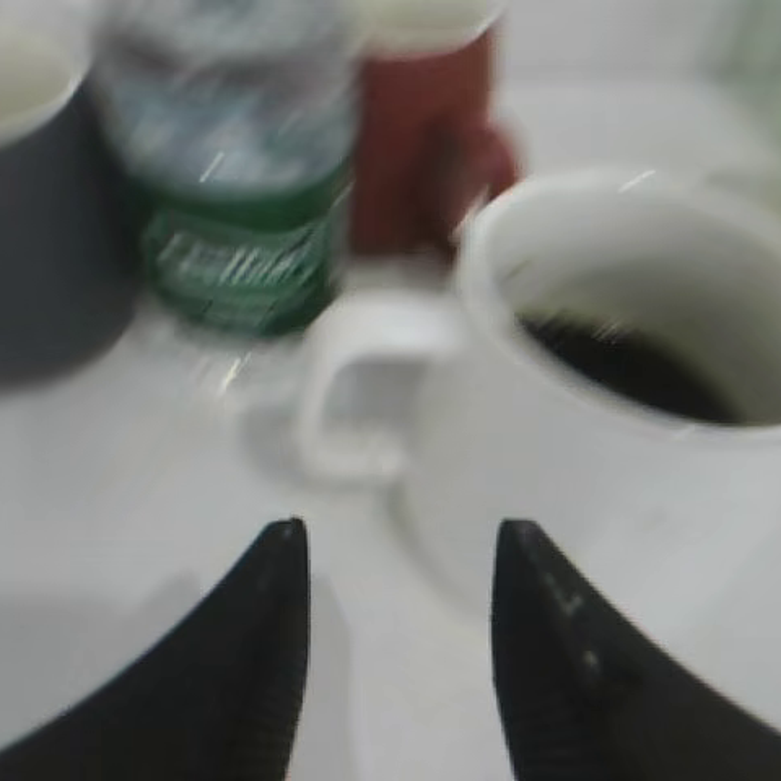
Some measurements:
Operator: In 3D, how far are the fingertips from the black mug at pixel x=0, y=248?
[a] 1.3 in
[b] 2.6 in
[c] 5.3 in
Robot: [c]
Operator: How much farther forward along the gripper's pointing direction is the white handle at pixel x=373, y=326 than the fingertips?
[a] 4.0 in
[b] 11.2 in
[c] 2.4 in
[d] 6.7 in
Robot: [c]
